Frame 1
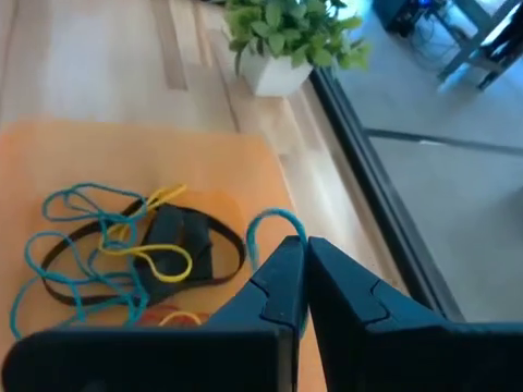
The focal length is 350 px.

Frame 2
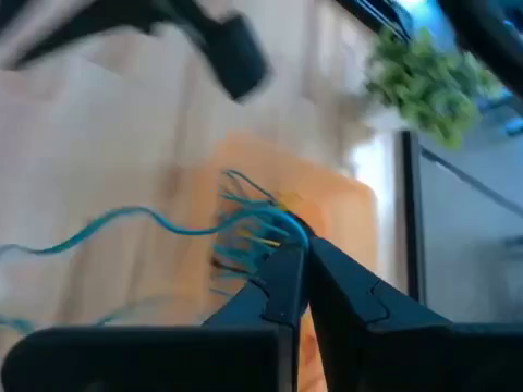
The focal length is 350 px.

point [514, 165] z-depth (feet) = 11
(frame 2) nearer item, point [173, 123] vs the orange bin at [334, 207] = point [173, 123]
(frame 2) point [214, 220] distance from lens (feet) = 1
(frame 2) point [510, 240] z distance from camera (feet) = 9
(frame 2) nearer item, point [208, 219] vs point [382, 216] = point [208, 219]
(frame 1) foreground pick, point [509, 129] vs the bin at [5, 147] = bin at [5, 147]
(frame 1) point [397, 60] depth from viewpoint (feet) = 10
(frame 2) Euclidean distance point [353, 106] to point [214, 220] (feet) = 1
